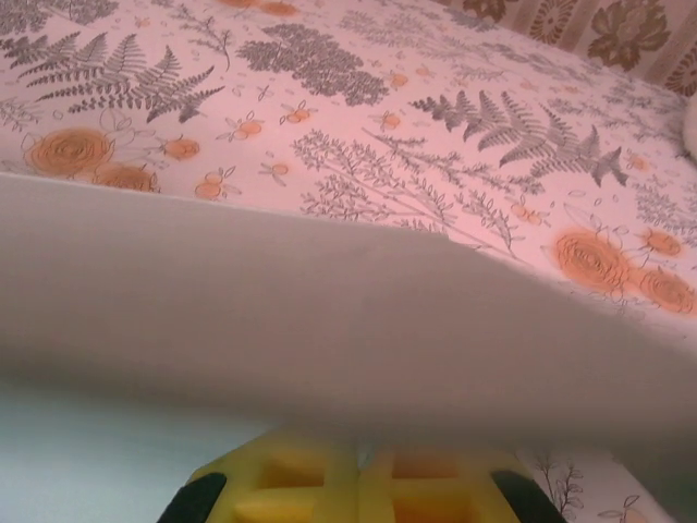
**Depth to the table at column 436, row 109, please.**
308 mm

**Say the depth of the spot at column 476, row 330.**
193 mm

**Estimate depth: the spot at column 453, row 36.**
394 mm

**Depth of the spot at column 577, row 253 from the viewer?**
235 mm

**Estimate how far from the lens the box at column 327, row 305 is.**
191 mm

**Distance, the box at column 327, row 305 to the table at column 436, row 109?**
189 mm

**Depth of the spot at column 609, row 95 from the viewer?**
362 mm

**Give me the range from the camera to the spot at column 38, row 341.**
166 mm

